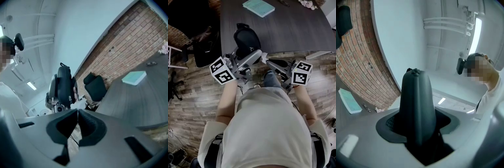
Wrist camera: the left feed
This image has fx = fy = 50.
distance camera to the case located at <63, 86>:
14.1 cm.
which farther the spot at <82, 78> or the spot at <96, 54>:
The spot at <82, 78>.
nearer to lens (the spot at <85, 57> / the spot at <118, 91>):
The spot at <118, 91>.
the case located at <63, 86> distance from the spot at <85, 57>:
89.9 cm.
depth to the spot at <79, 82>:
153.4 cm.
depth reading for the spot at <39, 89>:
306.9 cm.
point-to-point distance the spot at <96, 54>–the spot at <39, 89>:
454.2 cm.
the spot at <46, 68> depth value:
222.6 cm.
